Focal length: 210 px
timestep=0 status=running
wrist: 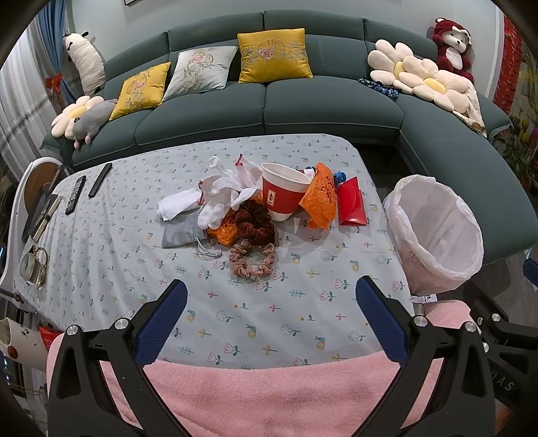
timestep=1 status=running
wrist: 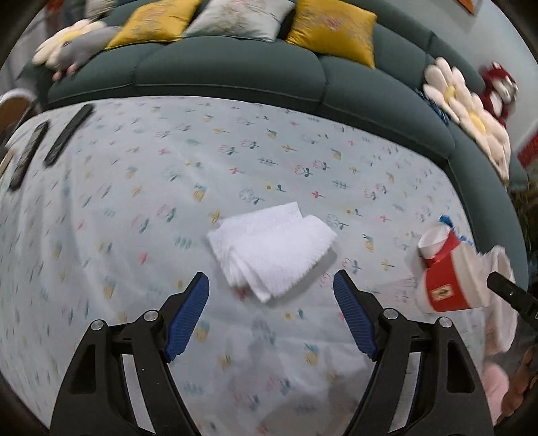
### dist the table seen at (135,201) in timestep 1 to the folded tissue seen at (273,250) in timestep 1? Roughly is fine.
About 16 cm.

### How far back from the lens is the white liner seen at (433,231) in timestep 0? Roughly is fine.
It's roughly 43 cm from the lens.

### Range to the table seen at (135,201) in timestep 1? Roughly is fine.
Roughly 19 cm.

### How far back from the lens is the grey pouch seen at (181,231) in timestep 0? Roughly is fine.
Approximately 37 cm.

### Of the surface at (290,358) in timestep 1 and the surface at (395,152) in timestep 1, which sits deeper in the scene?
The surface at (395,152) in timestep 1 is farther.

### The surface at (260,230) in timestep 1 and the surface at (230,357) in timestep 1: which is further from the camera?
The surface at (260,230) in timestep 1, it's more distant.

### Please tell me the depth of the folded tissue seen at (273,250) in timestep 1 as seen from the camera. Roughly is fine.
Close to 17 cm.

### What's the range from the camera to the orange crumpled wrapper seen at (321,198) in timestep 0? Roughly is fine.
It's 31 cm away.

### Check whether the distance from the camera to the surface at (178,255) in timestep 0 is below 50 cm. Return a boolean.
True

